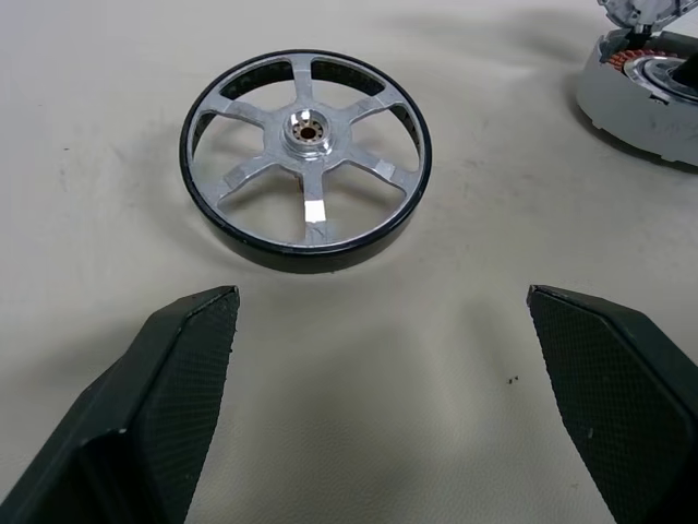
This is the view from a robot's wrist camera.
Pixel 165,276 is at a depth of 0.134 meters.
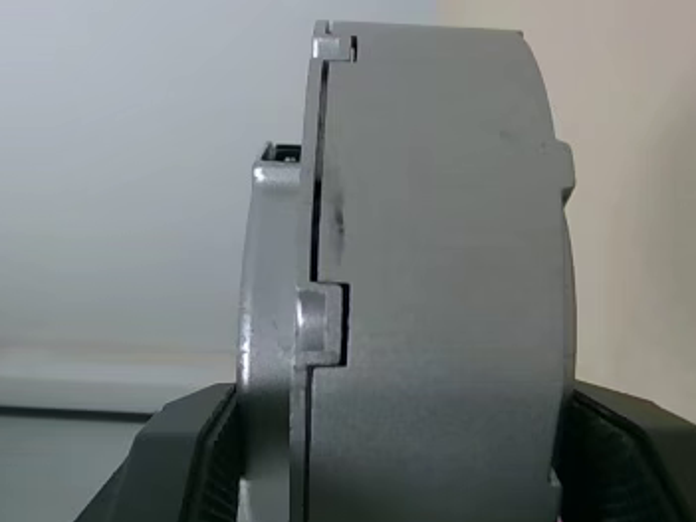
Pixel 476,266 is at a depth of 0.086 meters.
